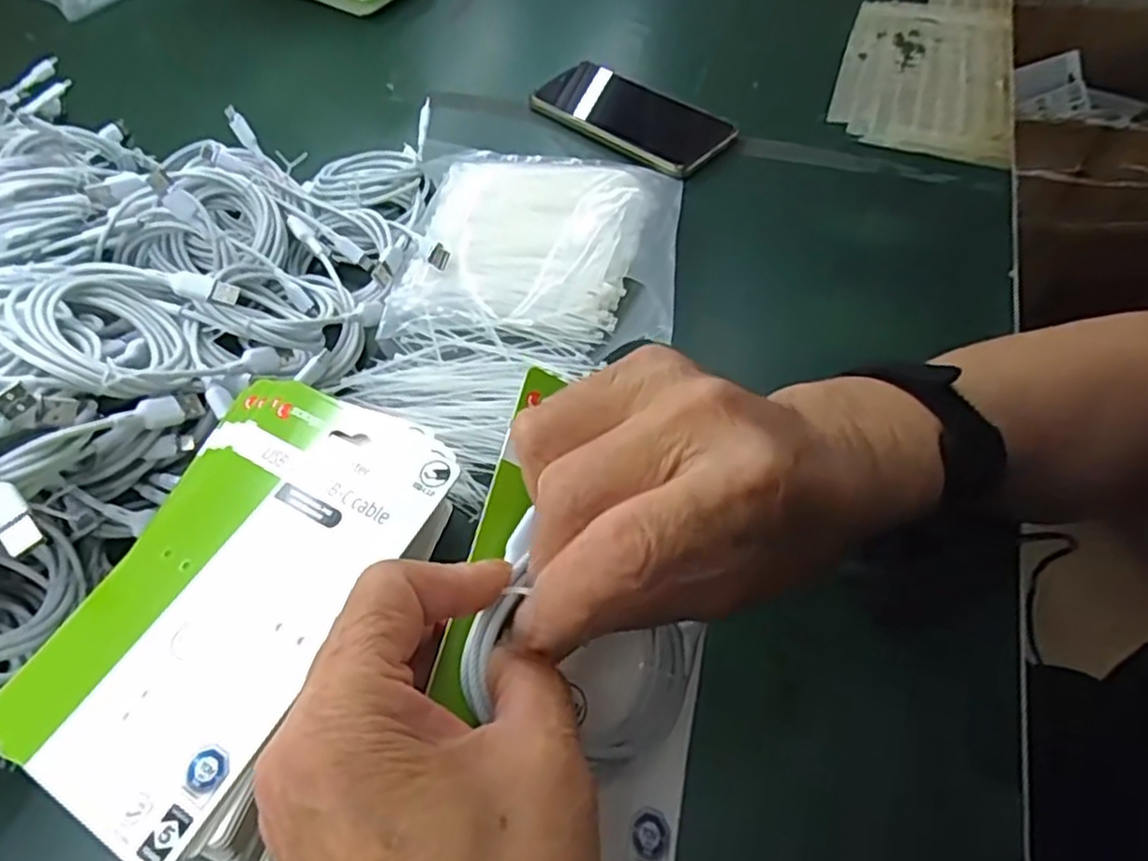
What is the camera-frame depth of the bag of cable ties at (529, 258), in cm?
50.2
